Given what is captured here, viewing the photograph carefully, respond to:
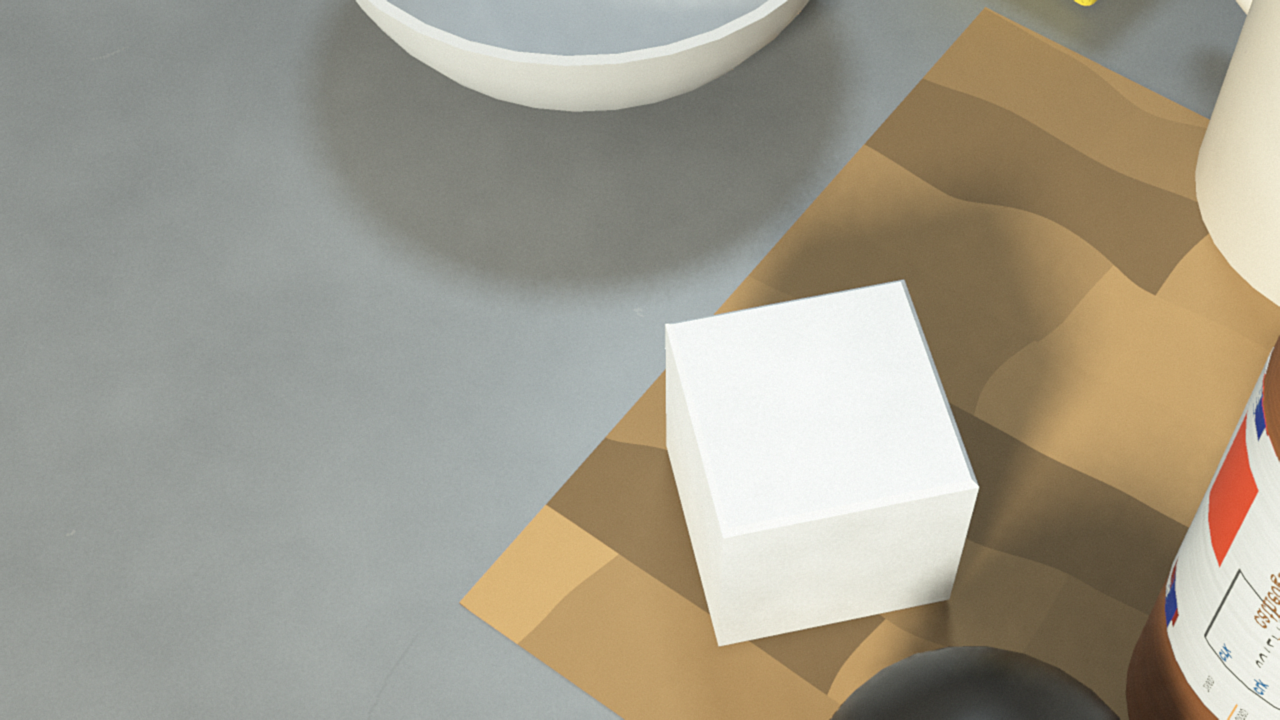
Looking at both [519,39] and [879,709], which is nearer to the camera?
[879,709]

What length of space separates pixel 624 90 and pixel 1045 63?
0.404 feet

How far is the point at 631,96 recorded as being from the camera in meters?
0.46

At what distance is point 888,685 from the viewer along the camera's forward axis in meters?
0.35

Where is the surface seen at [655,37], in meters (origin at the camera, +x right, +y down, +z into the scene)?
(0.004, -0.085, 0.510)

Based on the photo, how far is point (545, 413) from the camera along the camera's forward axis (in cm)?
45.1

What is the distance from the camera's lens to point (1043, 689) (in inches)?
13.55

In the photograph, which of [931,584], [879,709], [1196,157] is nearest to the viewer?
[879,709]

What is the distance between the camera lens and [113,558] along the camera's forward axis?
1.416 feet

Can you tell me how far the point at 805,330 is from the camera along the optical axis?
15.73 inches

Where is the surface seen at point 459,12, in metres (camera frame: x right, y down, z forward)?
(-0.048, -0.093, 0.515)

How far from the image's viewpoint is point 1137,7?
51.9 cm

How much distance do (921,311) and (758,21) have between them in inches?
3.14

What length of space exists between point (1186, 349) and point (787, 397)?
0.12 meters

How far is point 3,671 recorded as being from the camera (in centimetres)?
41.7

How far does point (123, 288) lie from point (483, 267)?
8.8 cm

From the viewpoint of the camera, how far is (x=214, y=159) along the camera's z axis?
49.5 centimetres

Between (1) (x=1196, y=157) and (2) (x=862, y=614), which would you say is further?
(1) (x=1196, y=157)

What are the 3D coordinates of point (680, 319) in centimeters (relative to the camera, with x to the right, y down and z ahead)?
(1.0, -1.0, 46.5)

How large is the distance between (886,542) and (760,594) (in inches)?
1.12

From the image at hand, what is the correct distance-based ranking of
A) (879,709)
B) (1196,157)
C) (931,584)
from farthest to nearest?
(1196,157), (931,584), (879,709)

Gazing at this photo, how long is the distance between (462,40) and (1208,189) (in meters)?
0.18
